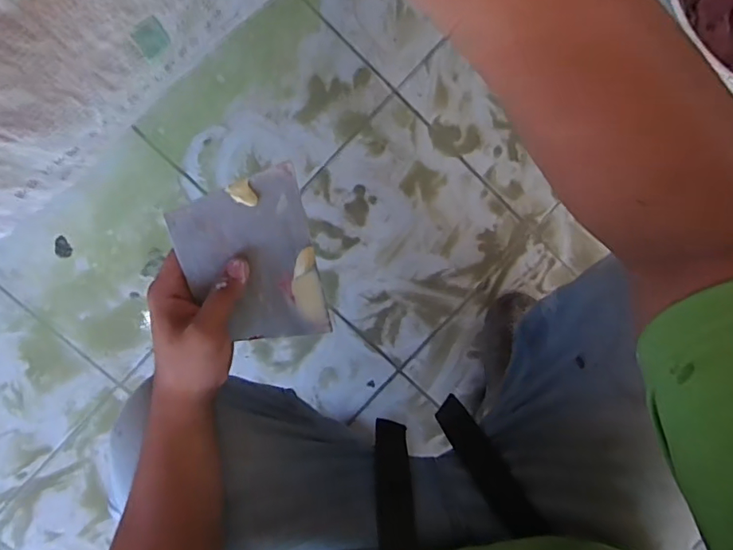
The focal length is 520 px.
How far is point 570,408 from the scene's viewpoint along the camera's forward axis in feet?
1.372

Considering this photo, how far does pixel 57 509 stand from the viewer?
0.806 m

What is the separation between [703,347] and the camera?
0.237 metres

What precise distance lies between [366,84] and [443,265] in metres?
0.294

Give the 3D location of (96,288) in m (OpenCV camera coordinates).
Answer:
(-0.400, 0.019, 0.770)

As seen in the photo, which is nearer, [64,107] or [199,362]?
[64,107]

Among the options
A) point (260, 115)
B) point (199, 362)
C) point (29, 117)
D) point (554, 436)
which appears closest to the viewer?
point (29, 117)

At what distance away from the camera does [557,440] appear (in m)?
0.426

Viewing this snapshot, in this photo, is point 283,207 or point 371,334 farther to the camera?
point 371,334

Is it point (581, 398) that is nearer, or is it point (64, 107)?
point (64, 107)

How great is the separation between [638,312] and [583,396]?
160 millimetres

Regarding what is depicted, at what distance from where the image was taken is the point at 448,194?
0.790m

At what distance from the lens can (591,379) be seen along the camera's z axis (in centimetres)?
40.8

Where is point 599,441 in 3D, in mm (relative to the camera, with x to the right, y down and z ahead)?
(183, 131, 408)

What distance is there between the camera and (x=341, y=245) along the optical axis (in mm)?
788

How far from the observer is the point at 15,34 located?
0.270 m

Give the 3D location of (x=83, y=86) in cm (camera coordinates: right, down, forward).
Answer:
(-17.8, -11.9, 32.7)

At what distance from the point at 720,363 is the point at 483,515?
0.878ft

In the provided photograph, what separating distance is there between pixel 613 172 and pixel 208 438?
0.353 meters

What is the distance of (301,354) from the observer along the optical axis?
80.7 centimetres

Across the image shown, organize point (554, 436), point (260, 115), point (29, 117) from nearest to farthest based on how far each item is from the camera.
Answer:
point (29, 117)
point (554, 436)
point (260, 115)

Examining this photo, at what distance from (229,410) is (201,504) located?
0.303 feet

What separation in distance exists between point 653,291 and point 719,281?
28 millimetres
